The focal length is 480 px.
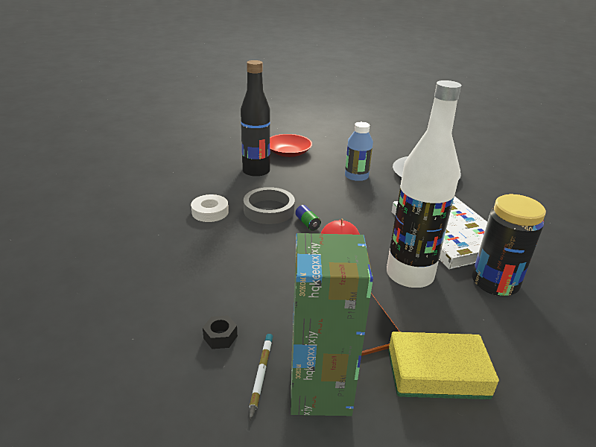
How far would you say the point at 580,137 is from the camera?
50.15 inches

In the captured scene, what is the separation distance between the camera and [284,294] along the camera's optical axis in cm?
70.7

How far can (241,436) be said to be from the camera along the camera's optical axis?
51.4 centimetres

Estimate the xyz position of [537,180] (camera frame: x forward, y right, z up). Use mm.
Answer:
(1050, 526, 94)

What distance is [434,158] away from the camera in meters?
0.63

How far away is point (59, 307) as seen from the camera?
2.196 feet

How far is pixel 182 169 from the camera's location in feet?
3.41

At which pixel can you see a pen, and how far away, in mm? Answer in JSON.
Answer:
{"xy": [260, 375], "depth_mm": 570}

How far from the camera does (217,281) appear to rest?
0.73m

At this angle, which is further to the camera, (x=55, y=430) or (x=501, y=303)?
(x=501, y=303)

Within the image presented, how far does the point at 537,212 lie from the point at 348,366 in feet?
1.17

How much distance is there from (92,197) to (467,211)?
2.341 ft

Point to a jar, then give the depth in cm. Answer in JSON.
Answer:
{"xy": [508, 244], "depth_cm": 66.8}

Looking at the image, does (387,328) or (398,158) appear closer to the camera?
(387,328)

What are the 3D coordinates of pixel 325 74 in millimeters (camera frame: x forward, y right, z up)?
(1703, 100, 532)

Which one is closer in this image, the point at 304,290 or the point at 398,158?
the point at 304,290

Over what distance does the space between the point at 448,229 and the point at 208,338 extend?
45.8 cm

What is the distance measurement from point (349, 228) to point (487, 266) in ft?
0.70

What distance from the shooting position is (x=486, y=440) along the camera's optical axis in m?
0.52

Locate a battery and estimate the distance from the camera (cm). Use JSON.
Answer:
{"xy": [308, 217], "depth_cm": 84.6}
